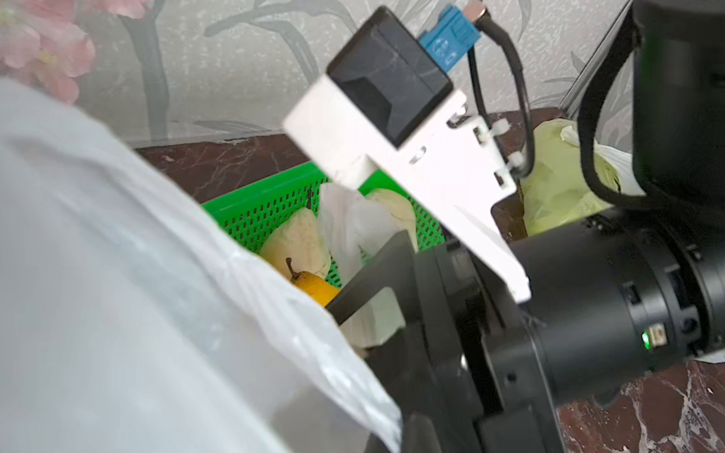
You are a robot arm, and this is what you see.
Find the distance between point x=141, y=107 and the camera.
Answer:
~53.7 centimeters
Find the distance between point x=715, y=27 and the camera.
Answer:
~8.5 centimeters
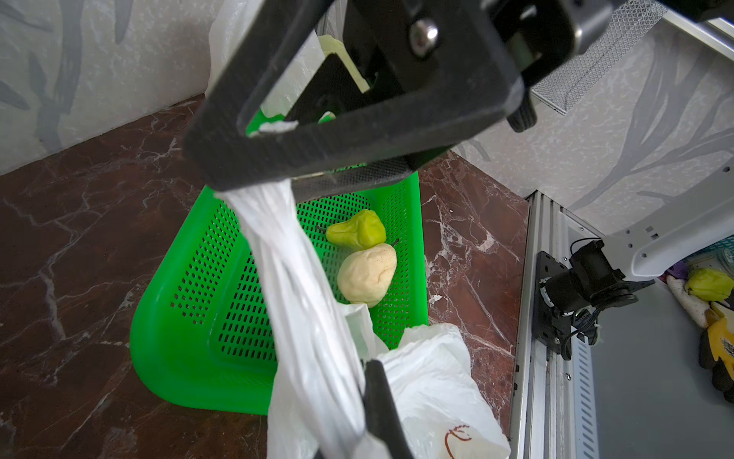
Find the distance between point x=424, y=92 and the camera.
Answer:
~6.1 centimeters
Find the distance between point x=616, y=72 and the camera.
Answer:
~50.7 centimeters
